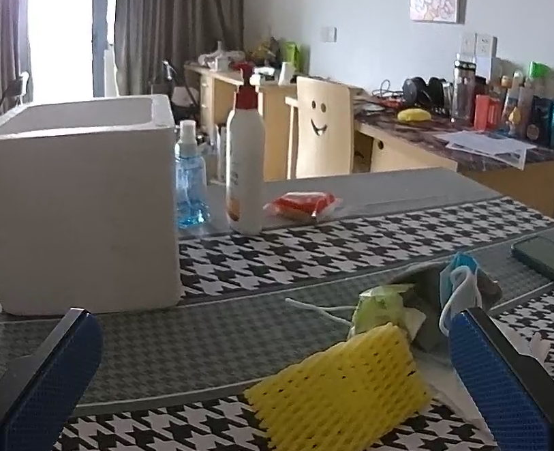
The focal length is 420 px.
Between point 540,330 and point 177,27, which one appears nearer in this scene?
point 540,330

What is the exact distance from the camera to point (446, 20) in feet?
4.767

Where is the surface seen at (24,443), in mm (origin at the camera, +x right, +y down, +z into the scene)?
(-49, 44, 64)

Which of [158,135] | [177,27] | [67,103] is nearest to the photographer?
[158,135]

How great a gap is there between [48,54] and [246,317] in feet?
12.665

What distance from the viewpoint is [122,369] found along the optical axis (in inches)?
11.22

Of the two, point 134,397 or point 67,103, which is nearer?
point 134,397

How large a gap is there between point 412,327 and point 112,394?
8.78 inches

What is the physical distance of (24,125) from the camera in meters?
0.356

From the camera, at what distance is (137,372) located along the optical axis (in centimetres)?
28.4

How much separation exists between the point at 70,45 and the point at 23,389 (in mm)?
4032

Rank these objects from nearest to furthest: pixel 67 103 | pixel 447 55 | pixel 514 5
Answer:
pixel 67 103 → pixel 514 5 → pixel 447 55

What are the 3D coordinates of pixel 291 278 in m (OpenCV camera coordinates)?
(0.015, 0.053, 0.418)

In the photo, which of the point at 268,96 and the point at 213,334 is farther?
the point at 268,96

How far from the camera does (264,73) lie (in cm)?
198.6

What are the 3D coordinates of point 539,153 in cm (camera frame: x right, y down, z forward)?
(73.9, -18.6, 100.4)

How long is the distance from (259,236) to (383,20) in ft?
5.745

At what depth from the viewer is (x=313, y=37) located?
8.167ft

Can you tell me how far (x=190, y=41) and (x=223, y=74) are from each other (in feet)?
4.515

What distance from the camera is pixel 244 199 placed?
0.480 meters

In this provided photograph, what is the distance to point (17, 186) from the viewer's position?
0.273 meters

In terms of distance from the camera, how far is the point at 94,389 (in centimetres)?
26.3

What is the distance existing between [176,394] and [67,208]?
0.522 feet
